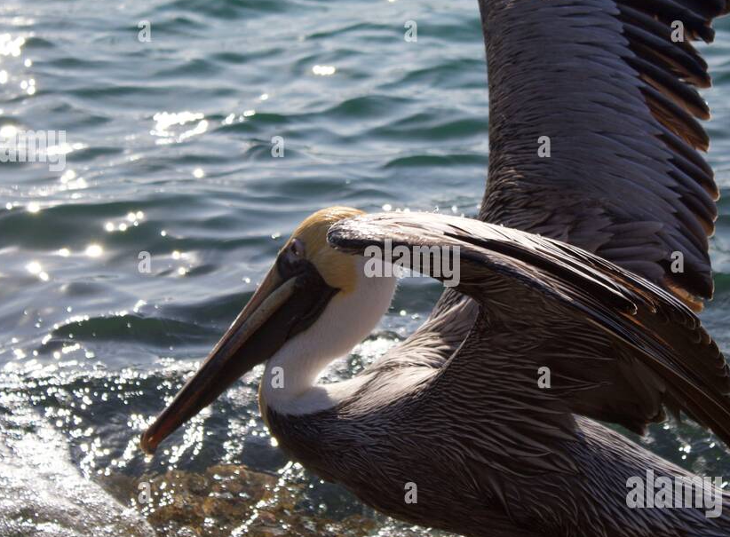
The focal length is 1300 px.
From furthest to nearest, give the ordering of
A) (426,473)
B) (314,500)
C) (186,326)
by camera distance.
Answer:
(186,326) → (314,500) → (426,473)

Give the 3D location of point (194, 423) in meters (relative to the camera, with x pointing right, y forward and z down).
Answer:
(-0.78, 5.98, 0.71)

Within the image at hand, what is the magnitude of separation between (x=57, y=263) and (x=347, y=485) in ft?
10.5

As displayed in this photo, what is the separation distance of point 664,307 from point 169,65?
22.4 ft

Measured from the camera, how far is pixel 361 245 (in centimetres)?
350

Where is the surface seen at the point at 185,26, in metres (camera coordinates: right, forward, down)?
(-1.41, 10.39, -1.91)

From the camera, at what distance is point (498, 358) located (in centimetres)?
421

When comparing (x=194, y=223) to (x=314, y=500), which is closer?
(x=314, y=500)

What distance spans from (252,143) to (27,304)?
7.53 ft

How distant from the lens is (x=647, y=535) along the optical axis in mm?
4459

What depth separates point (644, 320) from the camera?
368 centimetres

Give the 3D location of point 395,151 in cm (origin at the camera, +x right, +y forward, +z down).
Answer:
(20, 855, -77)

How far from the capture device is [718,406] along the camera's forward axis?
11.2 ft

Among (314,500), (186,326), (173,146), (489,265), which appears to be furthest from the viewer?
(173,146)

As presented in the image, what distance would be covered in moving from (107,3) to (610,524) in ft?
24.7

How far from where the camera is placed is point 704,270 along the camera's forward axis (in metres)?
4.80

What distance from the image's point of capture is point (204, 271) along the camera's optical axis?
7.23 m

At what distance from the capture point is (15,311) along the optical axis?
6824 millimetres

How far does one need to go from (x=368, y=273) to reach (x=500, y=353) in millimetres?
863

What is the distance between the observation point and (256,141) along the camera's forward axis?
870 cm

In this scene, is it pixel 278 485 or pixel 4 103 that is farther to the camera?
pixel 4 103

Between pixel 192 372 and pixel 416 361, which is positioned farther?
pixel 192 372

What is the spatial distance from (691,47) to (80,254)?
12.3ft
